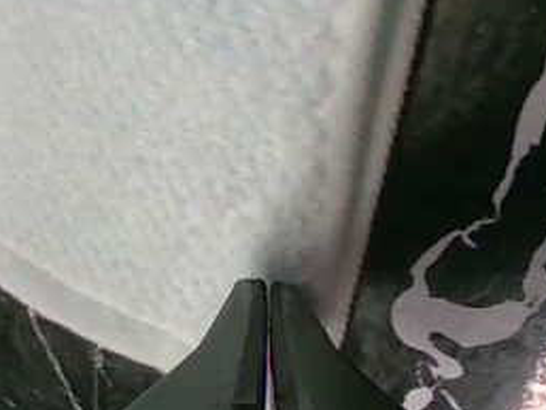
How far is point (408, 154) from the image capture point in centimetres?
12.8

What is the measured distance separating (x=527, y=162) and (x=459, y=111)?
12 millimetres

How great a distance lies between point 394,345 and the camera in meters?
0.15

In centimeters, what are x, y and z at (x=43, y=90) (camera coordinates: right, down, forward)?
(-4.3, -2.2, 15.7)

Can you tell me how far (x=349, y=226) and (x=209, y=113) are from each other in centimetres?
3.0

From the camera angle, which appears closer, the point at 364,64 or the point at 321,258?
the point at 364,64

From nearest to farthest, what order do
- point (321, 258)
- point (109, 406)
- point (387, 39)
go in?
point (387, 39), point (321, 258), point (109, 406)

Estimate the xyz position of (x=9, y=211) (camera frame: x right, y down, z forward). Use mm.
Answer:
(-57, 1, 181)

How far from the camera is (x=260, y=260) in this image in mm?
149

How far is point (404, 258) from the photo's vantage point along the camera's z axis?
14.0cm

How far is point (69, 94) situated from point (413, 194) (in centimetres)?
6.6

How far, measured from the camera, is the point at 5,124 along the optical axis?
167 mm

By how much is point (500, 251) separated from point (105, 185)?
75 millimetres

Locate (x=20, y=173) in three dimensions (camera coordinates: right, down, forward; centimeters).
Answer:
(-5.3, -0.7, 17.3)

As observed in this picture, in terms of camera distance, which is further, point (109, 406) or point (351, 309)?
point (109, 406)

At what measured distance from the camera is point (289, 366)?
0.340 ft

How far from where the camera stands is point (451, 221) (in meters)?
0.13

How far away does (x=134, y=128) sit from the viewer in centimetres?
14.9

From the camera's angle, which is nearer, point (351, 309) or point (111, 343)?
point (351, 309)

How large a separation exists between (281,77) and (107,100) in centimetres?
3.8

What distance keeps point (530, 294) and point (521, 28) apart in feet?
0.14

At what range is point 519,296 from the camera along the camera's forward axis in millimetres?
132

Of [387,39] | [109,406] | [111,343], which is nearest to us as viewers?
[387,39]
